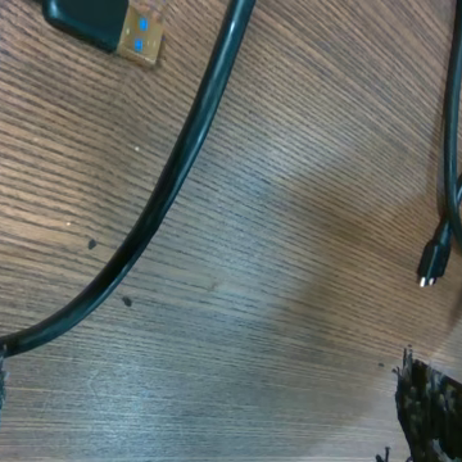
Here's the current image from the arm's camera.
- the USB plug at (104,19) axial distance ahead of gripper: 5.3 cm
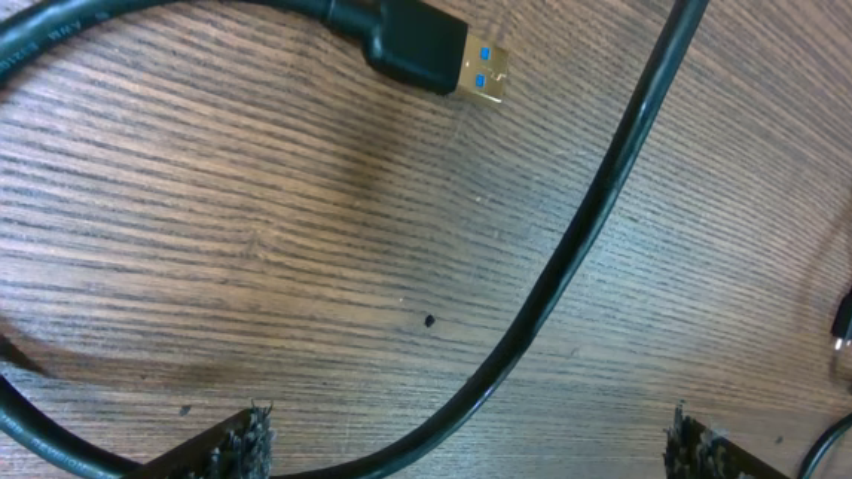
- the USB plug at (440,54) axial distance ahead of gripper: 3.6 cm
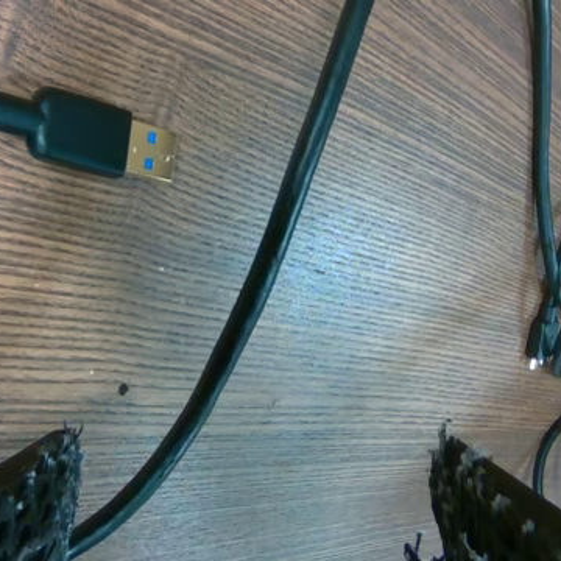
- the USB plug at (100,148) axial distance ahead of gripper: 3.8 cm
